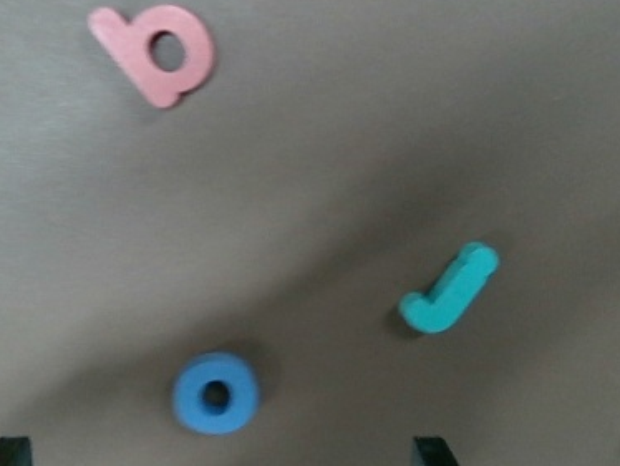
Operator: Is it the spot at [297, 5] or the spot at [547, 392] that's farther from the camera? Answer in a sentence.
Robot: Comparing the spot at [547, 392] and the spot at [297, 5], the more distant object is the spot at [547, 392].
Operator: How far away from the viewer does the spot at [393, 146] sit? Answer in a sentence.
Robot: The distance from the camera to the spot at [393, 146] is 7.8 in.
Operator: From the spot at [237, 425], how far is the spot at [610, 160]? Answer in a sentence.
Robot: The direct distance between the spot at [237, 425] and the spot at [610, 160] works out to 5.7 in.
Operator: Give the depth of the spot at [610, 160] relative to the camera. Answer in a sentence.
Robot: In camera coordinates, the spot at [610, 160] has a depth of 8.2 in.
